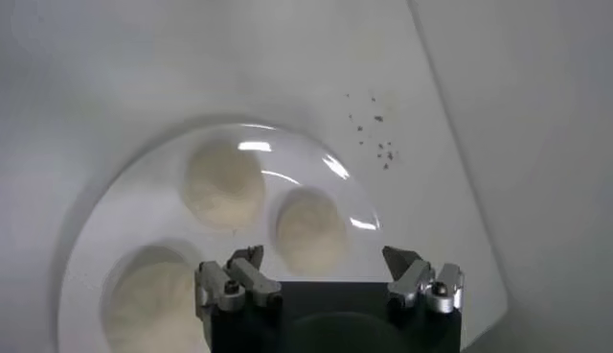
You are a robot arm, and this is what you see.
Input: What's the z-distance of the point at (59, 51) from the camera? A rough figure will do. Use a full sentence.
Output: The distance between the lens and the point at (59, 51) is 29 cm.
Input: Can you tell how far the point at (578, 192) is from the camera? A rough figure will do. Use a full sentence.
Output: The point at (578, 192) sits 41 cm from the camera.
Input: Is the point at (452, 100) more than 110 cm from where the picture was taken?
Output: No
Input: camera to the point at (154, 288) longer than camera to the point at (472, 74)?
Output: No
Input: How far away from the viewer does the point at (100, 139) sit? A rough figure will do. Use a full sentence.
Output: The point at (100, 139) sits 28 cm from the camera.
